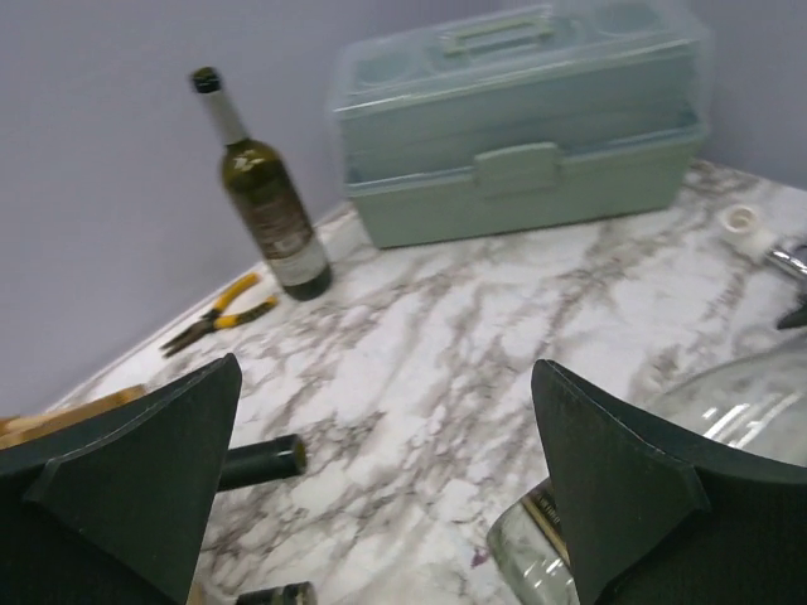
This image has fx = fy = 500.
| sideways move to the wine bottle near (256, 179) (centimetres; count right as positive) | -15.4 |
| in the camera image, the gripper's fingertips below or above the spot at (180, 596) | above |
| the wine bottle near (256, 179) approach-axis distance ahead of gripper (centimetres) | 36.1 |
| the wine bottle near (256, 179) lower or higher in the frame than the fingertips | higher |
